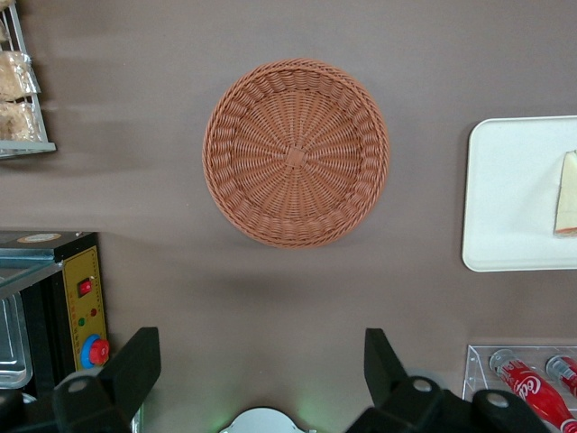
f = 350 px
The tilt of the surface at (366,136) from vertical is 32°.
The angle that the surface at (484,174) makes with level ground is 1°.
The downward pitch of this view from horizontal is 79°.
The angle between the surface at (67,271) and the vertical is 0°.
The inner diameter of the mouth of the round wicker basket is 27.5 centimetres.
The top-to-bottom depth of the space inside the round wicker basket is 4.7 centimetres.
